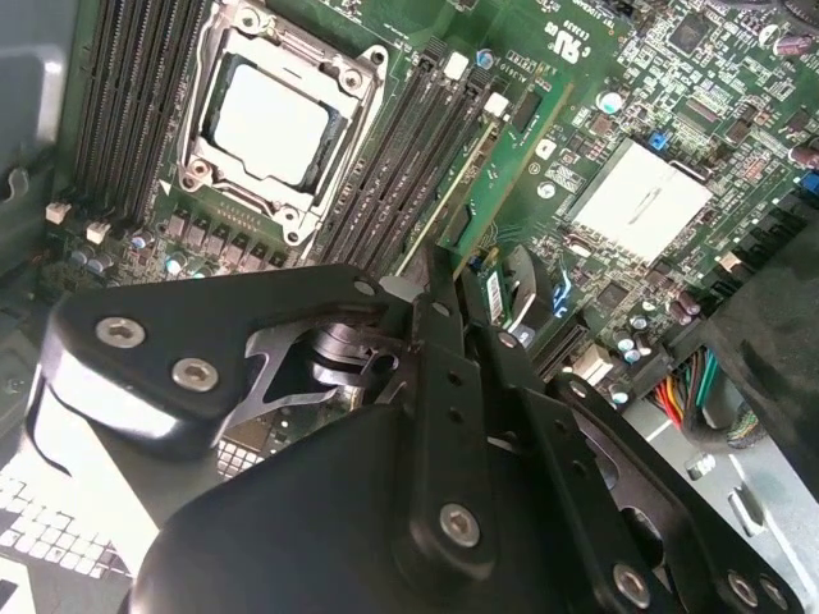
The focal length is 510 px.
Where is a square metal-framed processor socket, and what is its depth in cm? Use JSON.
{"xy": [283, 108], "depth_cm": 21.6}
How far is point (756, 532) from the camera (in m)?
0.193
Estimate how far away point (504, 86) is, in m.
0.210
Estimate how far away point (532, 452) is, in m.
0.091
